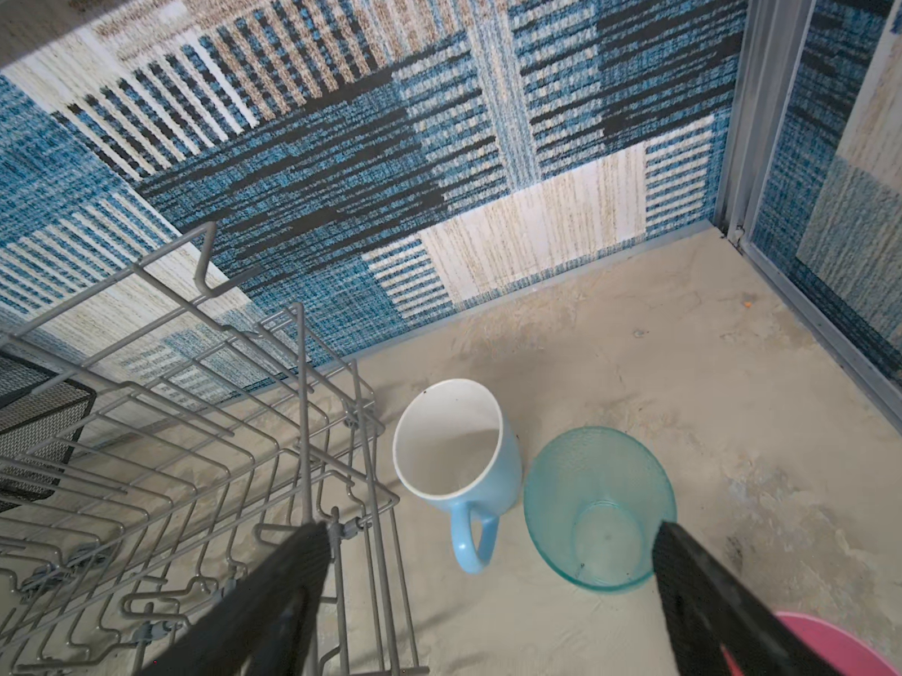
The opaque pink cup — how much sideways and how much up or down to line up in centimetres? 14.8 centimetres to the right / 9.4 centimetres down
Is the teal tumbler positioned to the left or right of the gripper in this frame? Right
Is the gripper lined up with the light-blue mug to within 4 centimetres? (yes/no) No
How far must the jaws travel forward to reach the level of the light-blue mug in centimetres? 11.7 centimetres
